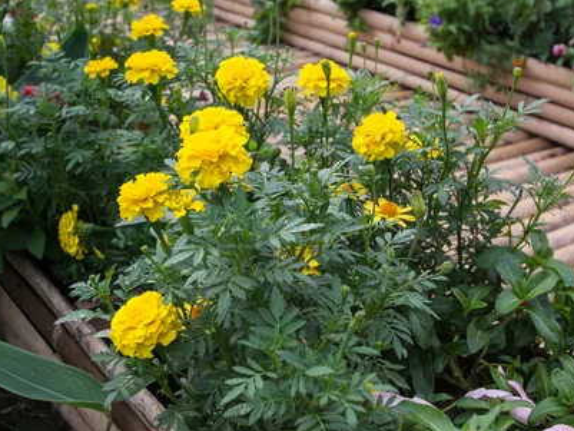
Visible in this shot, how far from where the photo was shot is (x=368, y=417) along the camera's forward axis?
1008 mm

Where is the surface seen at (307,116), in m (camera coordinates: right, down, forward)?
(0.04, -0.17, 1.48)

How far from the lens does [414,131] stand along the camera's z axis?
1395 mm

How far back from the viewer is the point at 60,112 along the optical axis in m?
1.67

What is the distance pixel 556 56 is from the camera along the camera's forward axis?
304 centimetres

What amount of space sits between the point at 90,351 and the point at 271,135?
0.57 m

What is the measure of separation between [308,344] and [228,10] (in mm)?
3409

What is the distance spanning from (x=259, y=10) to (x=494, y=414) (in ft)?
10.4

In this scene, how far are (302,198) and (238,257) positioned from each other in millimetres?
134

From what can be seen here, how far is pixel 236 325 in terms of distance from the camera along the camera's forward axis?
3.34 feet

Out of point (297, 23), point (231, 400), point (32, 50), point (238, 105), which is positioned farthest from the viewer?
point (297, 23)

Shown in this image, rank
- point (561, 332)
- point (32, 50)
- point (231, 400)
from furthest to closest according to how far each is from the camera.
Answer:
point (32, 50) → point (561, 332) → point (231, 400)

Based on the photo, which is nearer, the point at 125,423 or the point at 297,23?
the point at 125,423

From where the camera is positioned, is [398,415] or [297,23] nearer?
[398,415]

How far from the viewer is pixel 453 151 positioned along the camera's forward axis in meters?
1.29

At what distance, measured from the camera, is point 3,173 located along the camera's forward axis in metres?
1.69

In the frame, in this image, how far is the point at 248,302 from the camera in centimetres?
106

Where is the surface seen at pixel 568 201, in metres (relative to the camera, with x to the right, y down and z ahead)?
(0.86, -0.04, 2.60)

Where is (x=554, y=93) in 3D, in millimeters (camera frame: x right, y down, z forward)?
(949, -431, 3000)

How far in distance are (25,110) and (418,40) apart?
83.9 inches

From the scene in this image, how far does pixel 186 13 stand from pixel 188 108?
29 cm

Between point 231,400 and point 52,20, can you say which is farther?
point 52,20

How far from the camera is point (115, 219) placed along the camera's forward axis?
1.68 m
